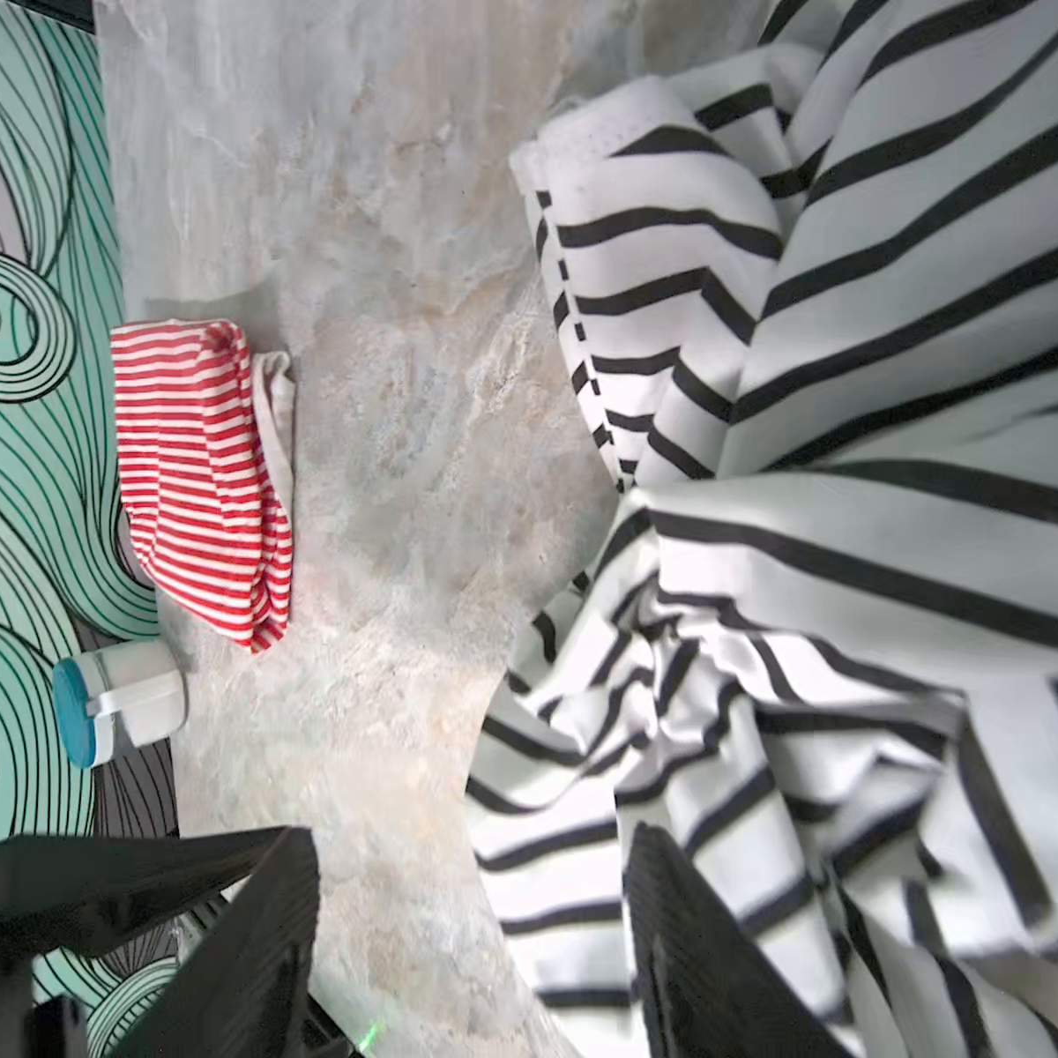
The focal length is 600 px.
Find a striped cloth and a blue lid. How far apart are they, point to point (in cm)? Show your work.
Striped cloth: pixel (203, 472), depth ≈ 37.3 cm
Blue lid: pixel (68, 677), depth ≈ 47.6 cm
Gap in the image plane ≈ 21.3 cm
Depth gap = 47.6 − 37.3 = 10.3 cm
Distance = √(gap in the image plane² + depth gap²) = √(21.3² + 10.3²) = 23.7 cm
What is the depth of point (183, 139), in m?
0.403
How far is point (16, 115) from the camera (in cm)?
49.3
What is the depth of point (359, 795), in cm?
35.5
